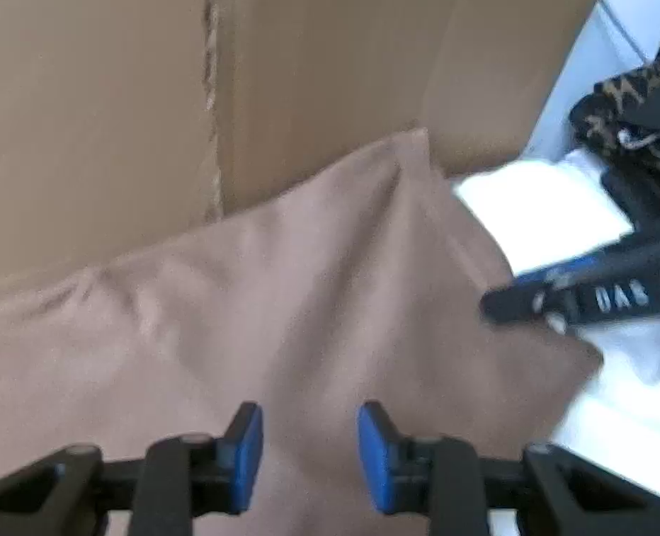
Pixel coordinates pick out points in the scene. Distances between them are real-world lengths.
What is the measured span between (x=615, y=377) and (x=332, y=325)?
13.1 centimetres

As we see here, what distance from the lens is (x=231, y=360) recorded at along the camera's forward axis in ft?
0.66

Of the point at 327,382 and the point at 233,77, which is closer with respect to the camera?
the point at 327,382

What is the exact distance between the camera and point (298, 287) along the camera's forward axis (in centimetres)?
22.7

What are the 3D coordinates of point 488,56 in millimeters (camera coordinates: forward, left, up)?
(276, -92, 122)

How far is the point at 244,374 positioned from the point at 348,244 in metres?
0.08

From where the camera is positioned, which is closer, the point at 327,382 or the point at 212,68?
the point at 327,382

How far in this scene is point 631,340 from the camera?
0.715 ft

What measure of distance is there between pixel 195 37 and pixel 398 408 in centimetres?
17.6

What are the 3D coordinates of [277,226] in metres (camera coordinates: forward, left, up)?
(0.251, 0.025, 0.020)

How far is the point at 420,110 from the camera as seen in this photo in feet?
0.96

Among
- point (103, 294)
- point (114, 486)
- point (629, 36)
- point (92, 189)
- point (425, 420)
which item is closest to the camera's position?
point (114, 486)

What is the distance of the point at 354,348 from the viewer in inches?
8.17

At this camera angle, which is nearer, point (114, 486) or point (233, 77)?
point (114, 486)

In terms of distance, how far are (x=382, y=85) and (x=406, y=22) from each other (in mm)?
39

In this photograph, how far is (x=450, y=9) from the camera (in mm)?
240

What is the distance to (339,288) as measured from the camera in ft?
0.75

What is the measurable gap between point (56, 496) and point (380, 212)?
0.682 feet

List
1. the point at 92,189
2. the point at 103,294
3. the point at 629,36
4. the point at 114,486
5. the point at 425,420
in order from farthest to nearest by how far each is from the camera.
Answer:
the point at 629,36 → the point at 92,189 → the point at 103,294 → the point at 425,420 → the point at 114,486

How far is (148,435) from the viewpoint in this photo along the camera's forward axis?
174 mm

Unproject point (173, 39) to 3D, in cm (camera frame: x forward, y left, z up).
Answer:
(20.5, 6.7, 10.0)

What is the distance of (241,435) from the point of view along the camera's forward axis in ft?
0.37

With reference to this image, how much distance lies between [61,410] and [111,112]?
5.20 inches
